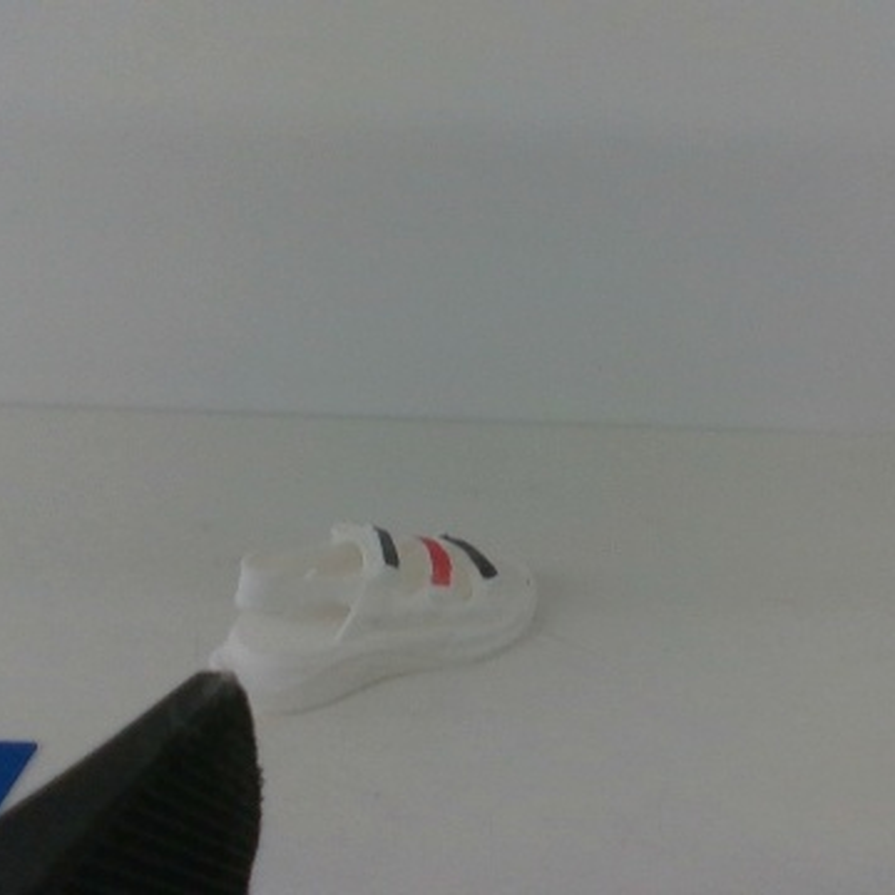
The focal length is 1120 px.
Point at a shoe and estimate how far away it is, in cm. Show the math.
Pixel: (386, 612)
Edges: (220, 647), (514, 561)
Span in the image = √((514 - 220)² + (647 - 561)²) = 306 px
Actual span ≈ 11.8 cm
Depth = focal length × actual span / span in the image = 1120 × 11.8 / 306 = 43.2 cm
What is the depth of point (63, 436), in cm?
63.2
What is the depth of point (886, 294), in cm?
63.1
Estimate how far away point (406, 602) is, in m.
0.42
